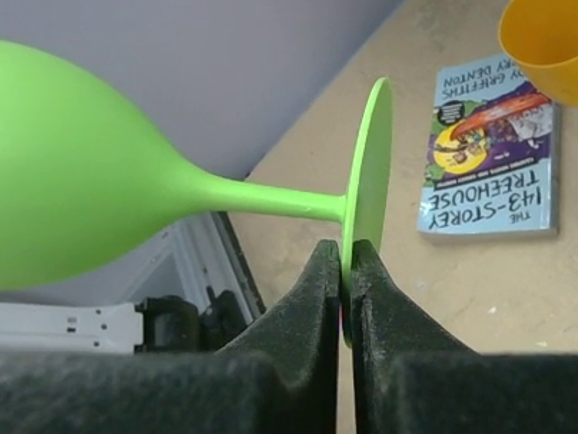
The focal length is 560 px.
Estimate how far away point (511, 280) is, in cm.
50.9
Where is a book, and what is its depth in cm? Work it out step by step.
Location: (495, 126)
Endpoints: (427, 143), (558, 147)
Size in the image = √((558 - 427)² + (147 - 143)²) = 131 px
True size ≈ 13.5 cm
Depth = focal length × true size / size in the image = 560 × 13.5 / 131 = 57.7 cm
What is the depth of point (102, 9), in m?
0.65
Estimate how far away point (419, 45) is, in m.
0.71
